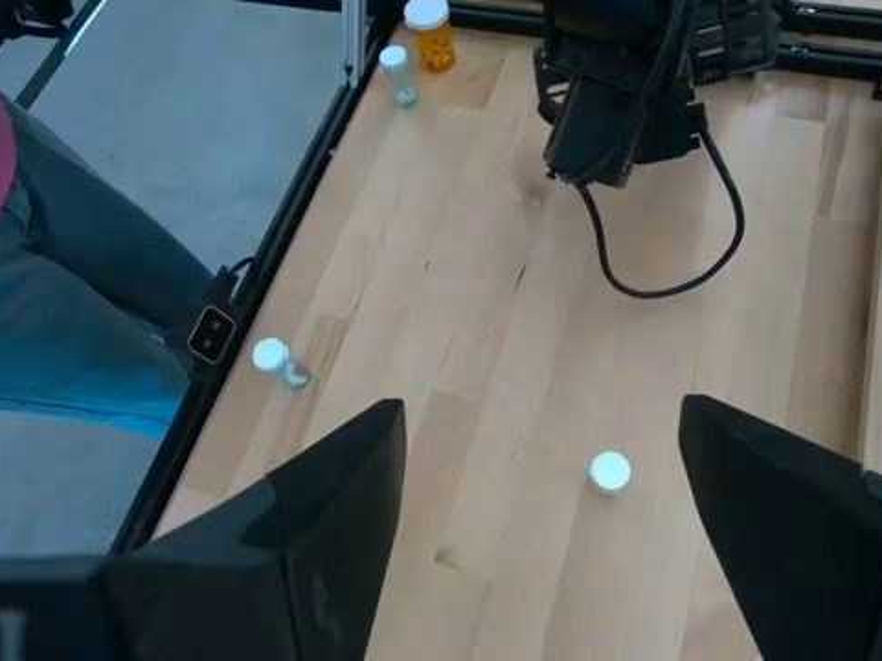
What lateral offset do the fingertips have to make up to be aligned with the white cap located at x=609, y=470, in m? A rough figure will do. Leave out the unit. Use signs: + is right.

0.07

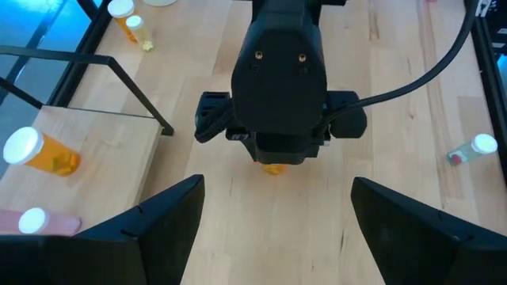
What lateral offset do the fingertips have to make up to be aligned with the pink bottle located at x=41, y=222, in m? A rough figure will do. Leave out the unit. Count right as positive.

-0.24

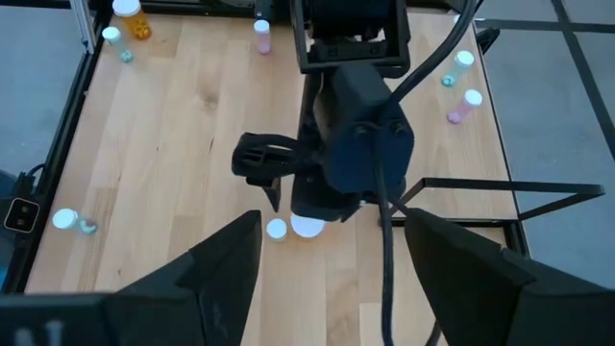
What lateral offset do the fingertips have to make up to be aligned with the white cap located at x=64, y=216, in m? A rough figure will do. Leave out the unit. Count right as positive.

-0.33

